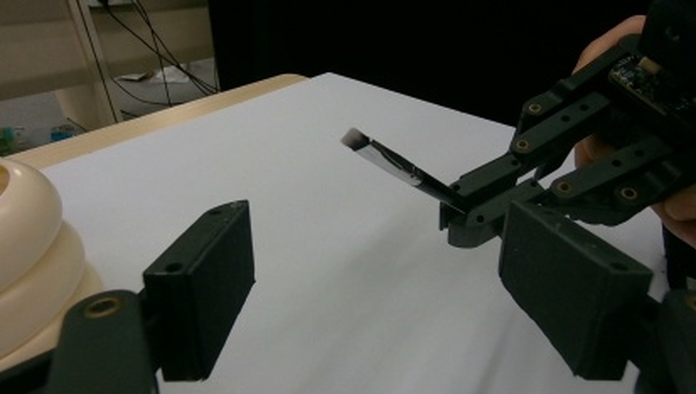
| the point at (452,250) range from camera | 298 millimetres |
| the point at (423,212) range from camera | 336 millimetres |
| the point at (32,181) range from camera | 175 millimetres |
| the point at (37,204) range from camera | 167 millimetres |
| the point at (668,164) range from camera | 141 millimetres |
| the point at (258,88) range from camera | 610 millimetres |
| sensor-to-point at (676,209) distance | 147 millimetres |
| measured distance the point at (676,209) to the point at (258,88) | 574 millimetres |
